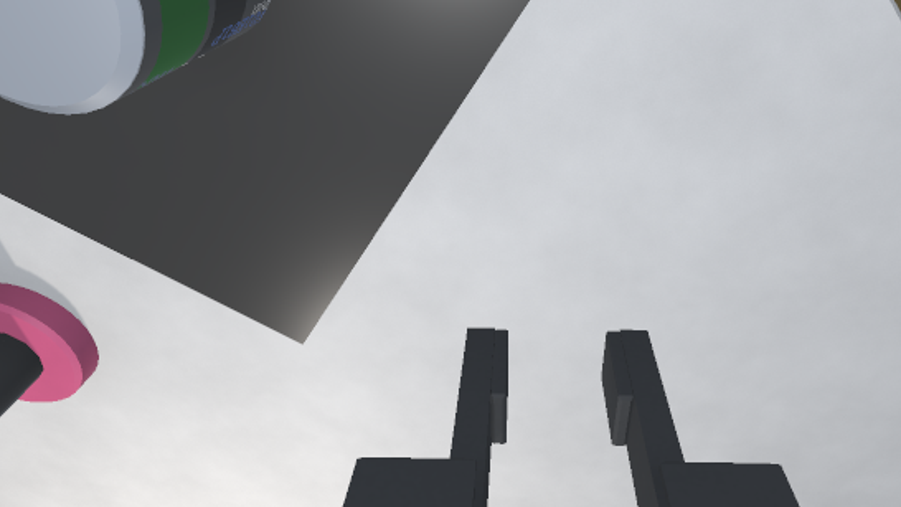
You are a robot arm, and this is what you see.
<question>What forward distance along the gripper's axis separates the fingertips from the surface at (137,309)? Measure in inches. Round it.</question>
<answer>Estimated 9 inches.</answer>
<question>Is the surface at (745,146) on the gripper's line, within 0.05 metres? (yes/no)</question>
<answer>No</answer>
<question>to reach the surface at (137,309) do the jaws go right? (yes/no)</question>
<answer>No</answer>
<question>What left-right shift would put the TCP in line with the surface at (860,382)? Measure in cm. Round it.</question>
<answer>Best guess: 22 centimetres to the right.</answer>
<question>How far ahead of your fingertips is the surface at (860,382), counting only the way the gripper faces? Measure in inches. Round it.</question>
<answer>Approx. 8 inches.</answer>
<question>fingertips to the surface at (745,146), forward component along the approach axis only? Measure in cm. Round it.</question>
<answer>Roughly 21 centimetres.</answer>
